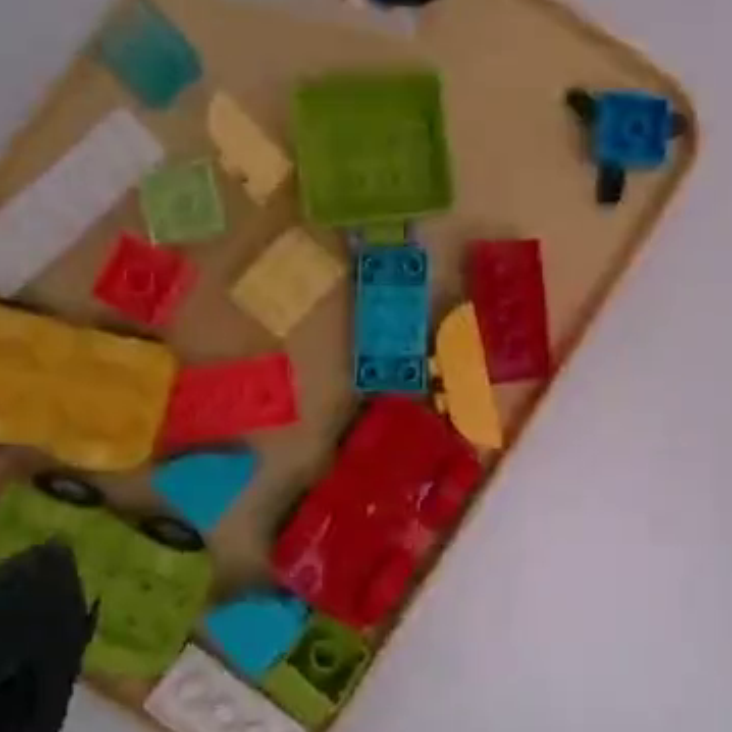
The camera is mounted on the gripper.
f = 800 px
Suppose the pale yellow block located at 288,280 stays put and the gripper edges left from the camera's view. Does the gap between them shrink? Yes
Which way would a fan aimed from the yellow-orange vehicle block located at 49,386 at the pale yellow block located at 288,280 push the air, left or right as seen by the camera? Right
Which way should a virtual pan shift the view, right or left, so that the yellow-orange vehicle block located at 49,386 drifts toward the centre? Left
